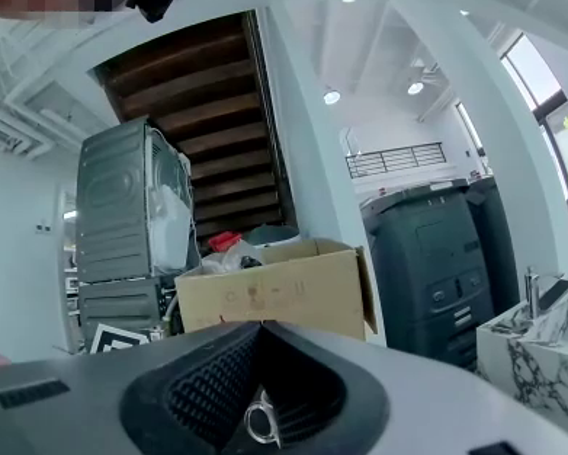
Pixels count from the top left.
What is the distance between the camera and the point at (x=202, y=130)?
181.7 centimeters
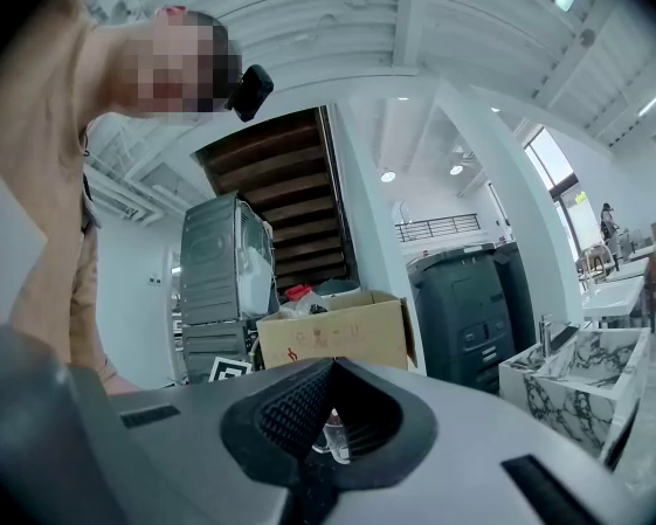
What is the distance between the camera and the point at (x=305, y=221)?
218.4 centimeters
